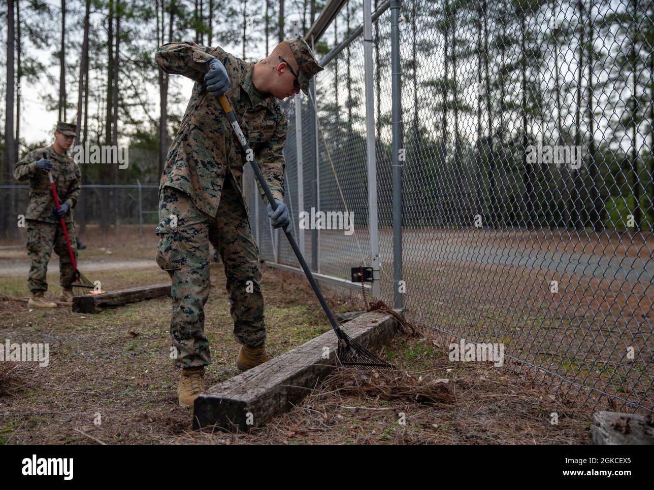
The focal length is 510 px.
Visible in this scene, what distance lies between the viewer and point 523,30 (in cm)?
279

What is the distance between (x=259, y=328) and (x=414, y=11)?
8.82ft

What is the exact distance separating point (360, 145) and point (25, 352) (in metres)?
3.32

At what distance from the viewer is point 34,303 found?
5.90m

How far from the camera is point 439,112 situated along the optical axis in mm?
3727

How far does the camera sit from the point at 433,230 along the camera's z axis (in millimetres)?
3870

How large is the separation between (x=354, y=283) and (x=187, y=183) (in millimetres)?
2397

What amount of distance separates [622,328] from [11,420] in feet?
17.7

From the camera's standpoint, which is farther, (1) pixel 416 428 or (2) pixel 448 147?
(2) pixel 448 147

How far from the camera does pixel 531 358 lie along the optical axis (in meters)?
3.74

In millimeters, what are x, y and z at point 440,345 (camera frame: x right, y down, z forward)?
(824, 725, 3688)

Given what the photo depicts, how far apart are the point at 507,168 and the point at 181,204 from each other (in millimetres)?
2083

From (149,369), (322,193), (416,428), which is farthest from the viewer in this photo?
(322,193)

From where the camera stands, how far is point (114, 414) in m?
2.68

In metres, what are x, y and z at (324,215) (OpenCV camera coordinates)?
(-0.03, -0.34, 5.87)

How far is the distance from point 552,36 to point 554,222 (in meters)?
0.97

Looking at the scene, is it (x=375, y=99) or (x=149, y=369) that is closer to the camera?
(x=149, y=369)

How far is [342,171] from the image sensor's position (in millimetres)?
5418

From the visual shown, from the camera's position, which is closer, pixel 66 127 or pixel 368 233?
pixel 368 233

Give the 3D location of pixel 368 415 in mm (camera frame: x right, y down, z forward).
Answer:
(207, 846, 2528)

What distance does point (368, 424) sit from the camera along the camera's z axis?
2.42 metres

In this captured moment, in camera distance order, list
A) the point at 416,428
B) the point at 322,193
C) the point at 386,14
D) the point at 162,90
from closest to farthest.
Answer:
the point at 416,428 → the point at 386,14 → the point at 322,193 → the point at 162,90

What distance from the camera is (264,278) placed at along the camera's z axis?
801cm
